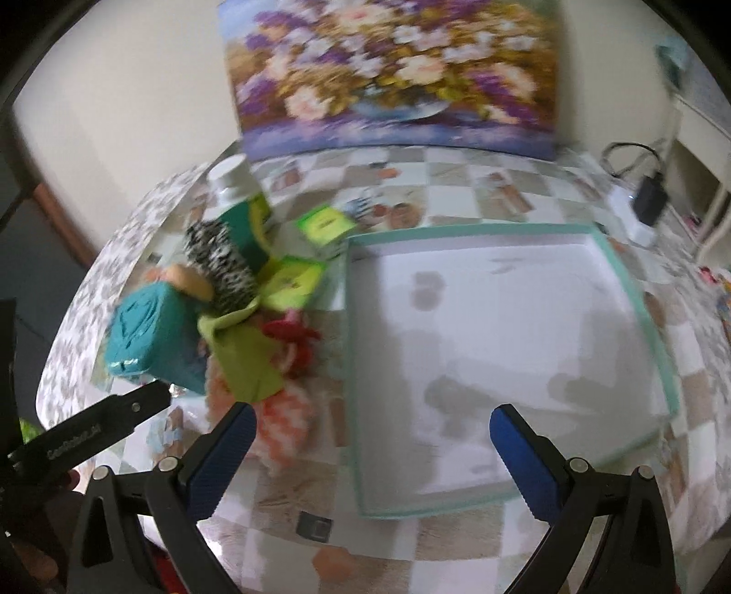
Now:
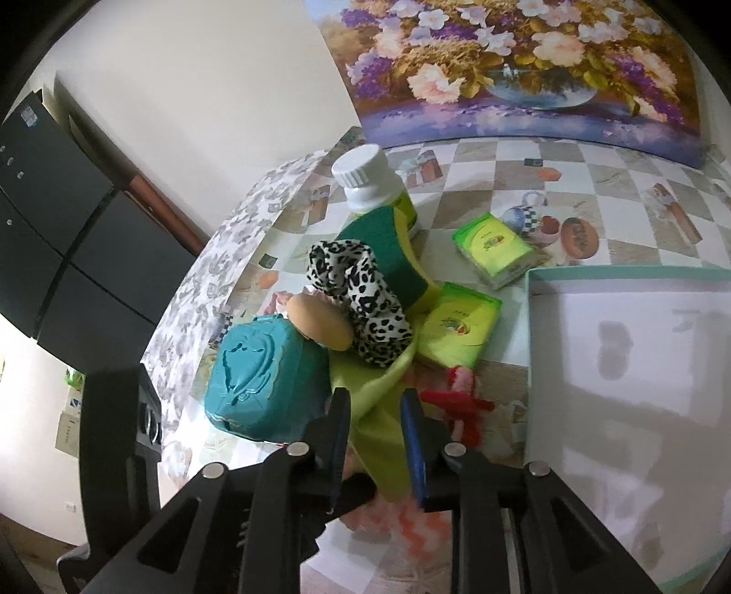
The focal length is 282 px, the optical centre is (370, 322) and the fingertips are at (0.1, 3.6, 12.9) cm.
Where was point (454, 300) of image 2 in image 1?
[290, 266]
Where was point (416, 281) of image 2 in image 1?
[261, 252]
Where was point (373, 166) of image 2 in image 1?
[238, 170]
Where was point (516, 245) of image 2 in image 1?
[343, 224]
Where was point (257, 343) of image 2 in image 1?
[145, 299]
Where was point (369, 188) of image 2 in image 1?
[233, 189]
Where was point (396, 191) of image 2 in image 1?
[255, 192]
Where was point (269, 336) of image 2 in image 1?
[154, 293]
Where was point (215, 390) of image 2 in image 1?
[114, 343]
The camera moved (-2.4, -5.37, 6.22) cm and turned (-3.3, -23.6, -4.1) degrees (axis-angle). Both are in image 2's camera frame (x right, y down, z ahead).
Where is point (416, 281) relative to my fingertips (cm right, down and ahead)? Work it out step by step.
Same point in image 1: (261, 252)
Lens distortion: too large to triangulate
Depth ≈ 20.1 cm
Right of the camera = (x - centre x) * depth / focal length = (416 - 370) * 20.1 / 282 = 3.3 cm
Down from the camera = (y - centre y) * depth / focal length = (281 - 322) * 20.1 / 282 = -2.9 cm
Offset = (right, down, depth) - fingertips = (3.3, -2.9, 20.1) - (0.1, 3.6, 12.9) = (3.2, -6.5, 7.2) cm
Would closing now pinch that exact spot? no
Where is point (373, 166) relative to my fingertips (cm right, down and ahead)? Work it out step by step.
Same point in image 1: (238, 170)
Lens distortion: too large to triangulate
Depth ≈ 21.0 cm
Right of the camera ≈ 0.2 cm
Down from the camera ≈ -13.1 cm
Offset = (right, down, depth) - fingertips = (0.2, -13.1, 21.0) - (0.1, 3.6, 12.9) = (0.1, -16.7, 8.1) cm
Would closing now pinch that exact spot? no
